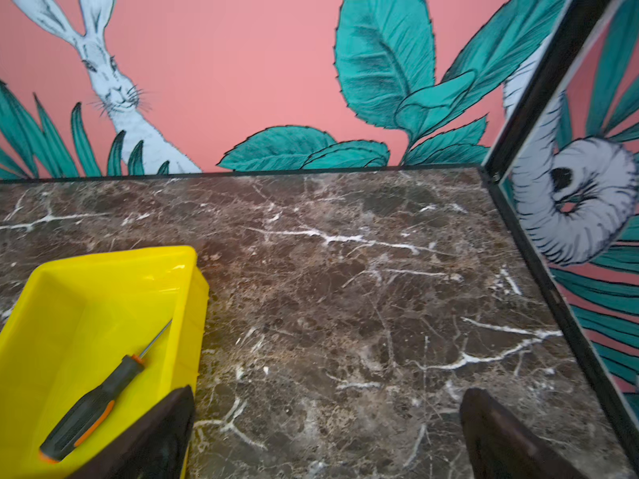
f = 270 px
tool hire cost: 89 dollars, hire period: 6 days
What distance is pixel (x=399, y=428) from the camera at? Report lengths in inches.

Roughly 10.5 inches.

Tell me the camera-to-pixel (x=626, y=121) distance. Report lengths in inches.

Roughly 12.4 inches.

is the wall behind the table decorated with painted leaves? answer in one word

yes

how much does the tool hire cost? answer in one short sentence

the tool hire costs 89 dollars.

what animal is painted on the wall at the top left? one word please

rabbit

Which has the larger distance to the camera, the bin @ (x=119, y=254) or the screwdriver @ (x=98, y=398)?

The bin.

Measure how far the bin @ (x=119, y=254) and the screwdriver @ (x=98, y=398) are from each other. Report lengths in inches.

Roughly 5.4 inches.

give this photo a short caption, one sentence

a yellow bin with a screwdriver in it sits on a brown marbled surface by a leafy pink mural.

